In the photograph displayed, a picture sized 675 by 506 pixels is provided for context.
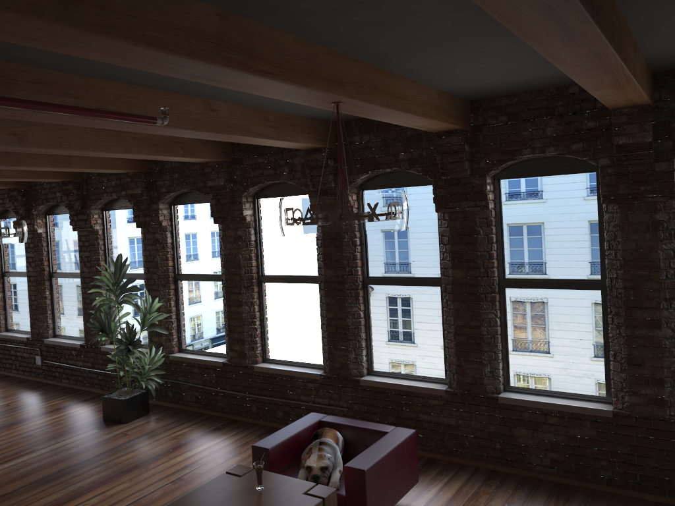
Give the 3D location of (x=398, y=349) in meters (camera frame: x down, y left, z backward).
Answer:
(1.28, -0.63, -6.07)

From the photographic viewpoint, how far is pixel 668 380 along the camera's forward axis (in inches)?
181

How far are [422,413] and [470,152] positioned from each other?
258 cm

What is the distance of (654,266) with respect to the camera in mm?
4599

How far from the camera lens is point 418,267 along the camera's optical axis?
5.93 meters

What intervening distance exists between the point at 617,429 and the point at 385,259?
259 cm

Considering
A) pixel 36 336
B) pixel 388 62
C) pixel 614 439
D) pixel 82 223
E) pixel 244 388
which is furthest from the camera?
pixel 36 336

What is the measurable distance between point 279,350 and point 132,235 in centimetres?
297

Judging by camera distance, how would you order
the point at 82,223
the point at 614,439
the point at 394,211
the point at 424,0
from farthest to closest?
the point at 82,223
the point at 614,439
the point at 394,211
the point at 424,0

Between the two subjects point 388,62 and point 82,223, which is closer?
point 388,62

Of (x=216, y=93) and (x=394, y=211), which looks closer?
(x=394, y=211)

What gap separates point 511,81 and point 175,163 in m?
4.47

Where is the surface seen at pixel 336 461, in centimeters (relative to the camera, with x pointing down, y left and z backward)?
(185, 1, -459)

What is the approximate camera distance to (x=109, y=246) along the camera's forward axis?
8625 millimetres

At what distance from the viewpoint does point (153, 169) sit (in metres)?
7.66

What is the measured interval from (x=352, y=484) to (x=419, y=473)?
1.39 meters

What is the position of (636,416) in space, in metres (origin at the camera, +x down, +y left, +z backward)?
(1.54, -2.42, -4.73)

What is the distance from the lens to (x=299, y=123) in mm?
5579

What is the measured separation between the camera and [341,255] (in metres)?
6.19

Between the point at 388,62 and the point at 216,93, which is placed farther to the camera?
the point at 216,93

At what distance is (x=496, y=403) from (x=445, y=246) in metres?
1.51

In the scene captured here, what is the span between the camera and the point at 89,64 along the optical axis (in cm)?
343

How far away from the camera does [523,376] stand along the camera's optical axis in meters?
5.37
